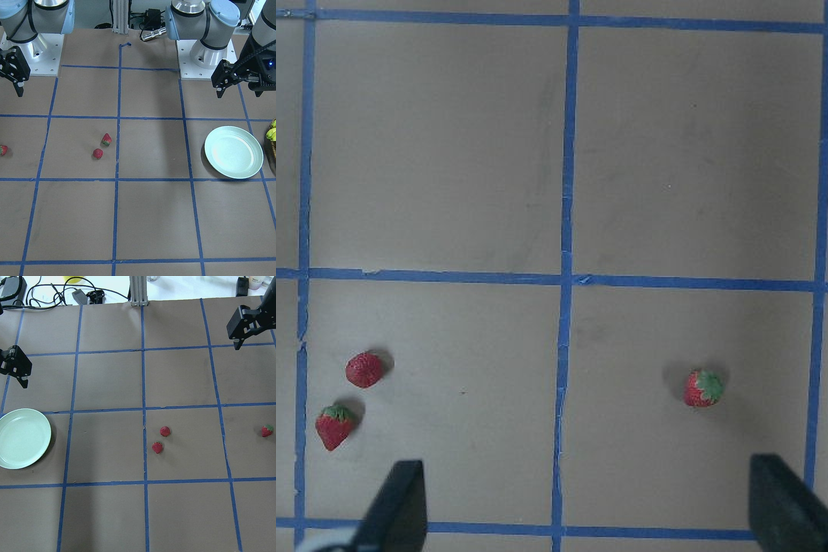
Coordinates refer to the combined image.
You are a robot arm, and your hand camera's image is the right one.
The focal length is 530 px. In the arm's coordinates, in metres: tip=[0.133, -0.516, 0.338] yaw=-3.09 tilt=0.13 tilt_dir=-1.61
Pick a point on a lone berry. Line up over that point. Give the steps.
Lone berry: at (703, 387)
Spot straight below the gripper: (556, 350)
Offset right in the picture ≈ 0.128 m
Offset up in the picture ≈ -0.034 m
Picture right, in the arm's axes = (cos(yaw), sin(yaw)) = (cos(-3.09), sin(-3.09)) = (-0.999, -0.052)
Picture up, in the arm's axes = (-sin(yaw), cos(yaw)) = (0.052, -0.999)
Move = offset right * picture right + offset up * picture up = 0.128 * (-0.999, -0.052) + (-0.034) * (0.052, -0.999) = (-0.130, 0.027) m
Target = tip + move = (0.133, -0.516) + (-0.130, 0.027) = (0.003, -0.489) m
Distance to move = sqrt((-0.130)^2 + 0.027^2) = 0.133 m
Lined up to begin with (within 0.02 m)? 0.133 >= 0.02, so no
